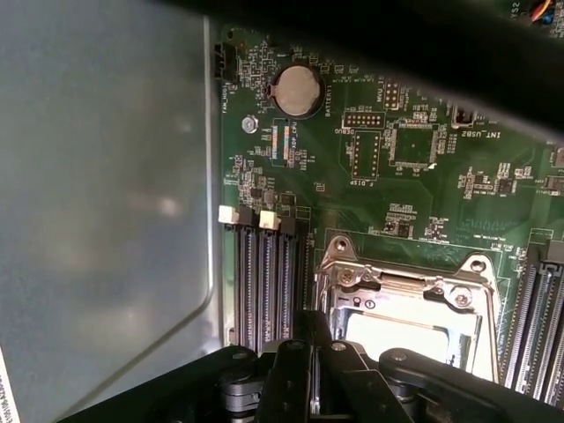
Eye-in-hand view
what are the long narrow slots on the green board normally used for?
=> They're normally used to hold memory modules (RAM).
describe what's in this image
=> A black gripper reaches over a green computer motherboard with a round coin cell, long memory slots and a metal CPU bracket, next to a bare grey metal panel.
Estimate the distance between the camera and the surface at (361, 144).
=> 0.145 meters
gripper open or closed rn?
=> Looks closed
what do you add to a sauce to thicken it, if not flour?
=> Cornstarch
